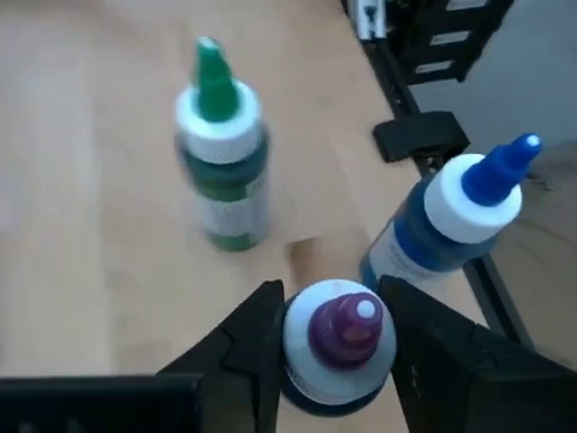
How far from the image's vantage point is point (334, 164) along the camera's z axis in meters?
0.232

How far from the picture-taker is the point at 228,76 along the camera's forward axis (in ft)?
0.366

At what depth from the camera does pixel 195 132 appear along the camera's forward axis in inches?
4.74

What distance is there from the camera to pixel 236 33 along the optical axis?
0.900ft

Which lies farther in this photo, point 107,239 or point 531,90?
point 531,90

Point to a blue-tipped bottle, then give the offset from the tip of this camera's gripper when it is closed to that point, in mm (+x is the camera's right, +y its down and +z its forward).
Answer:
(452, 223), offset (40, -18, 12)

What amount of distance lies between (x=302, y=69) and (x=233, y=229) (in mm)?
140

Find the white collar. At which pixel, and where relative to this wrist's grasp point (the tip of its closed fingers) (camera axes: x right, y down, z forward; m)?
(302, 360), offset (-0.008, 0.009, -0.029)

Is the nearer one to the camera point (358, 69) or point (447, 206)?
point (447, 206)

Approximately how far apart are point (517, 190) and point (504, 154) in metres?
0.018

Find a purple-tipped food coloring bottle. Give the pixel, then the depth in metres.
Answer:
(339,343), 0.074 metres

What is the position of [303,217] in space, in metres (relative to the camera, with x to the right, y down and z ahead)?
(0.008, 0.000, 0.215)

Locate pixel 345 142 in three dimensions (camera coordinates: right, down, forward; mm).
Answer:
(35, -45, 239)

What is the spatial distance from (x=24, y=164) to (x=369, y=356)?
225 millimetres

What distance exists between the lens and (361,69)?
0.874 feet

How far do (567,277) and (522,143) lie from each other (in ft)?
1.120

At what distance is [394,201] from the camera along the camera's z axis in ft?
0.734

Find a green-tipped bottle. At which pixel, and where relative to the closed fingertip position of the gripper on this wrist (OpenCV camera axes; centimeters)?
[220,143], offset (-3.3, -4.3, 1.3)

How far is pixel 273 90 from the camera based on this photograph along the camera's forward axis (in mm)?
254

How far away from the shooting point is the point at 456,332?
7.1 centimetres
